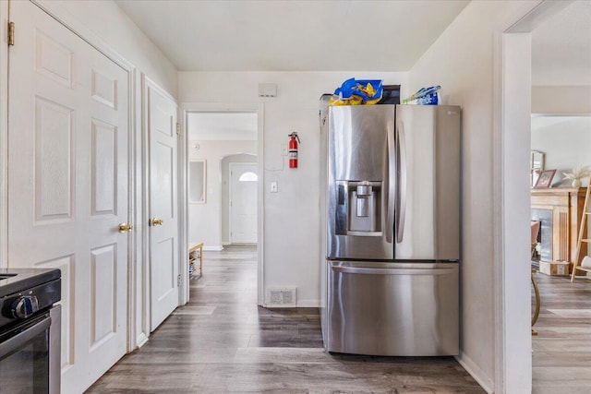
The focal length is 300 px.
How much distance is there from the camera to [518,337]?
1.59 metres

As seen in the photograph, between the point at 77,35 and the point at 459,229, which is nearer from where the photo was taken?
the point at 77,35

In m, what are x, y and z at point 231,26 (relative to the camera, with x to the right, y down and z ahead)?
(-0.48, -1.28, 2.21)

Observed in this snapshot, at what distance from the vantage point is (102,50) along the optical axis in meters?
1.82

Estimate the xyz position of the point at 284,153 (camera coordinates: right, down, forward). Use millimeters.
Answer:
(-109, -444, 3023)

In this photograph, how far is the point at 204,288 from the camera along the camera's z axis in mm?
3656

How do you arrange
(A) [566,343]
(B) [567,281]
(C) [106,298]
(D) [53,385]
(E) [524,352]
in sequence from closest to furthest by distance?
(D) [53,385], (E) [524,352], (C) [106,298], (A) [566,343], (B) [567,281]

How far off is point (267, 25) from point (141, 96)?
1100mm

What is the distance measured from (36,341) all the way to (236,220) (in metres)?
6.60

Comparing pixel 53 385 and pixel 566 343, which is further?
pixel 566 343

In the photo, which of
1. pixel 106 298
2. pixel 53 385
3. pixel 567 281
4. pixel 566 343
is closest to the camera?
pixel 53 385

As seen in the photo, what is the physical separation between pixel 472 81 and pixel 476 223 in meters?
0.91

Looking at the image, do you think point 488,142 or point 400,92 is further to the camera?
point 400,92

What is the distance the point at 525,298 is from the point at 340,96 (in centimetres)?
170

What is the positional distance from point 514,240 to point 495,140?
556mm

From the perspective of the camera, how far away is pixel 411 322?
1968 millimetres

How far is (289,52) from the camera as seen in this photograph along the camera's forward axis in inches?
103

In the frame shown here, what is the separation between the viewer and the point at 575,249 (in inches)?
166

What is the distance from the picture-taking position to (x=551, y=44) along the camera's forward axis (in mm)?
2490

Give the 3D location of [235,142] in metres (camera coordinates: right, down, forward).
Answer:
(-1.30, -1.19, 6.43)

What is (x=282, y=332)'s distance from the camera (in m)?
2.46

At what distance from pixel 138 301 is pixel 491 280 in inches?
94.1

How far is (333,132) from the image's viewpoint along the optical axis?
202 cm
